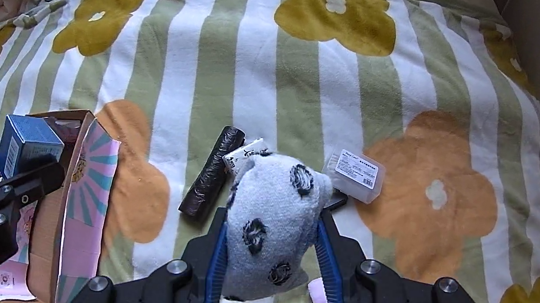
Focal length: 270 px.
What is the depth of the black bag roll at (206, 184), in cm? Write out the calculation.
Real size ≈ 14.6 cm
Edges: (189, 216), (239, 129)
Apparent size = √((239 − 189)² + (216 − 129)²) = 100 px
Depth = focal length × real size / apparent size = 270 × 14.6 / 100 = 39.4 cm
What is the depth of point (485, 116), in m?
0.36
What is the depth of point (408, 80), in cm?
40.3
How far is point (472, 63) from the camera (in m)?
0.39
